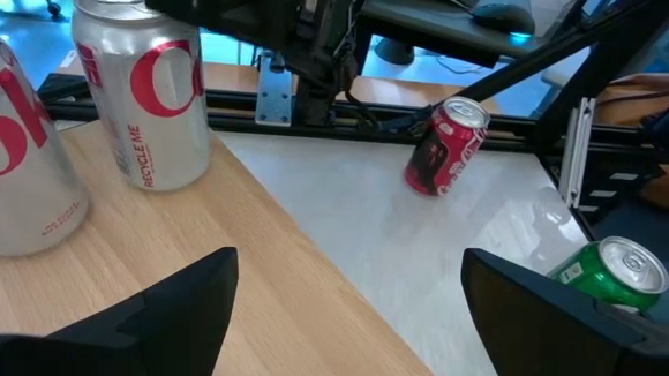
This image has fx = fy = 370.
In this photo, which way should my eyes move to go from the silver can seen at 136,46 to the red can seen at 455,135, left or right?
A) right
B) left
A)

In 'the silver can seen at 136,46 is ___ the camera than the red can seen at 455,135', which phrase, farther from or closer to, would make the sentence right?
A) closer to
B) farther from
A)

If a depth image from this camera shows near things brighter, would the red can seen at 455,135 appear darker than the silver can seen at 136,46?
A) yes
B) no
A)

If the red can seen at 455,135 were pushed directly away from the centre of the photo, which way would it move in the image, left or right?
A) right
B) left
A)

